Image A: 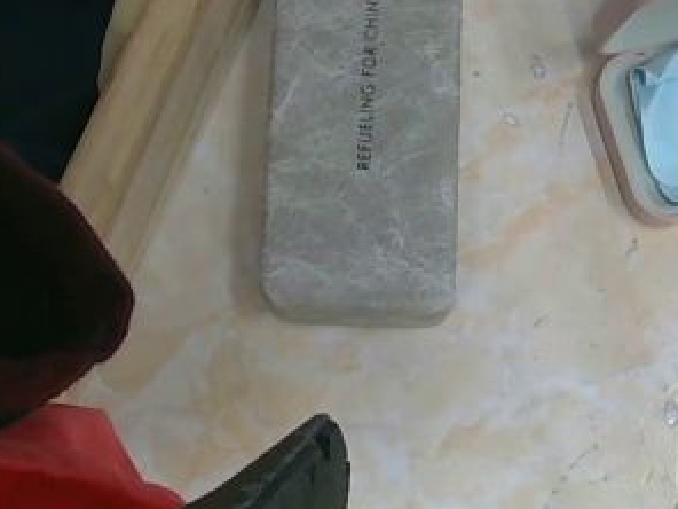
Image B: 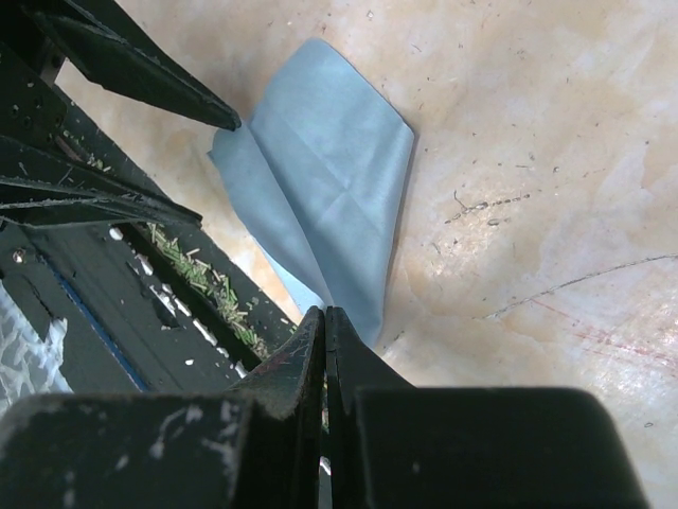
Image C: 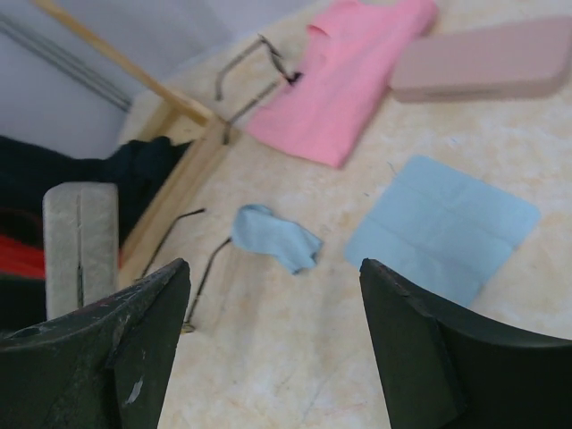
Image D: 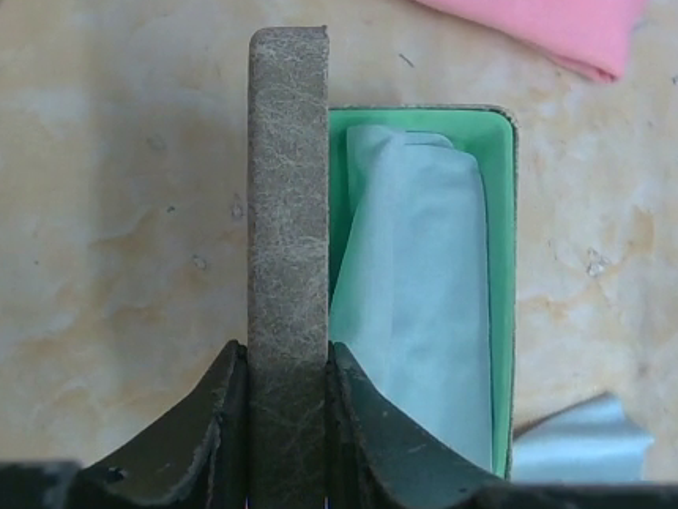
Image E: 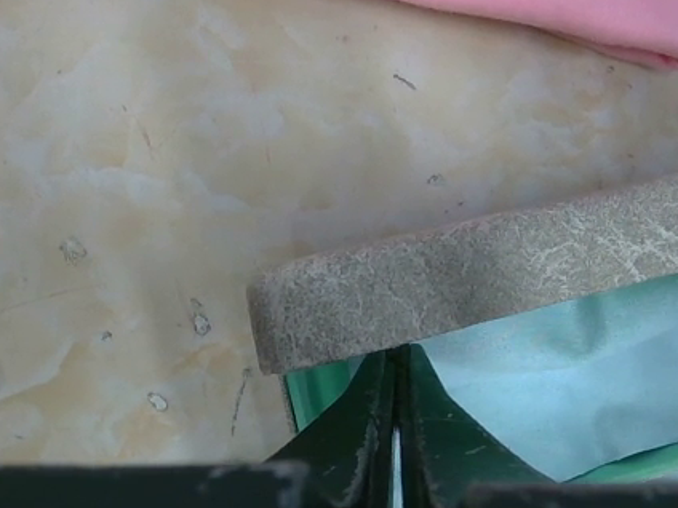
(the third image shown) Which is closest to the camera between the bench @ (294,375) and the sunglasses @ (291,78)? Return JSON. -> {"answer": "bench"}
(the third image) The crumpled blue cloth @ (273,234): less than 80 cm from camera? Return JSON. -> {"answer": true}
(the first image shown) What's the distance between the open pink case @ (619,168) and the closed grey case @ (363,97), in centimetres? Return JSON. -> {"answer_cm": 10.1}
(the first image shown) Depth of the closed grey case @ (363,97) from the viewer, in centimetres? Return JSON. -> {"answer_cm": 32.0}
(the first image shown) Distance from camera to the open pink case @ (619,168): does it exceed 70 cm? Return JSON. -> {"answer": false}
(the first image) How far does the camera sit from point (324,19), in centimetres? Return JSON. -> {"answer_cm": 32.8}
